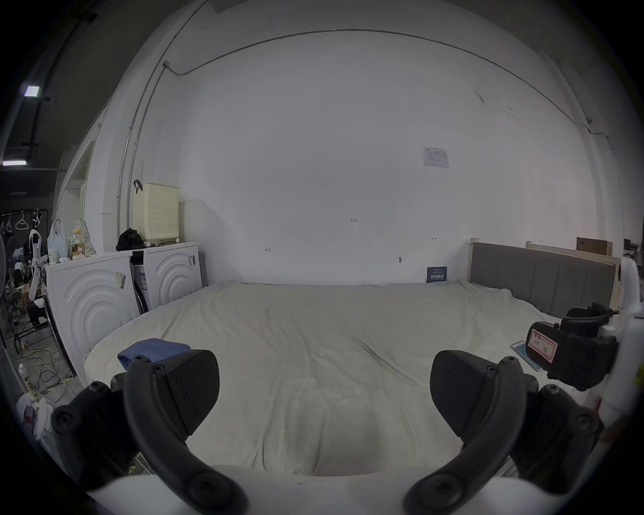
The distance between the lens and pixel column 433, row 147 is 116.9 centimeters.
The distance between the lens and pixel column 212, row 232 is 145.9 centimeters.
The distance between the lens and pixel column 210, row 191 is 141.8 centimeters.
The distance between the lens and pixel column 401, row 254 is 130.7 centimeters.
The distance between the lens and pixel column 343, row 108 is 120.5 centimeters.
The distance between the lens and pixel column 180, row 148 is 139.9 centimeters.
